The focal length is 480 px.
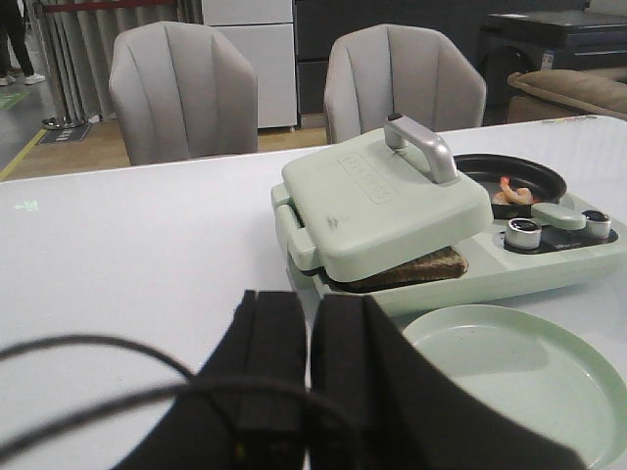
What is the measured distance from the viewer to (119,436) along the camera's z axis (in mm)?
380

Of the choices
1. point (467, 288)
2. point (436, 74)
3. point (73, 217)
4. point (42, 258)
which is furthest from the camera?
point (436, 74)

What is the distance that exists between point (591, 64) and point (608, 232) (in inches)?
75.59

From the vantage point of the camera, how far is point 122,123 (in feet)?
5.088

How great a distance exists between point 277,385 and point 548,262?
46.2 cm

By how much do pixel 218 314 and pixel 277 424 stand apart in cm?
45.6

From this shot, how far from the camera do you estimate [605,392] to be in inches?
15.39

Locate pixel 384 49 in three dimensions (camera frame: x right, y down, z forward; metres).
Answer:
(0.210, -0.490, 1.443)

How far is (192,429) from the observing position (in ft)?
0.223

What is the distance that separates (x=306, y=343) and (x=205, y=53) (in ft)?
5.665

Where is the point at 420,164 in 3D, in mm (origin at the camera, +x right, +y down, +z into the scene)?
(113, -51, 512)

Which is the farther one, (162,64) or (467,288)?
(162,64)

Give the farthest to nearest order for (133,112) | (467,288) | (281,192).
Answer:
(133,112)
(281,192)
(467,288)

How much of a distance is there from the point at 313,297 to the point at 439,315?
0.138m

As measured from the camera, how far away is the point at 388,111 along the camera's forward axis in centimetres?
147.3

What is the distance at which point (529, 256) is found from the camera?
0.485m

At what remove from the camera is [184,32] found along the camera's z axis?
1.675 metres

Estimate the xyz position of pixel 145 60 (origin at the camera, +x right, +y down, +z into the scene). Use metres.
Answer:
(-0.561, -0.509, 1.607)

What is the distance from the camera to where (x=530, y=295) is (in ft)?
1.712

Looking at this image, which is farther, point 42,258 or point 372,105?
point 372,105

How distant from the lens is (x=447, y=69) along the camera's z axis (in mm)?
1416

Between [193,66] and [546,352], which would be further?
[193,66]

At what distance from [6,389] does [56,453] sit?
0.331 ft
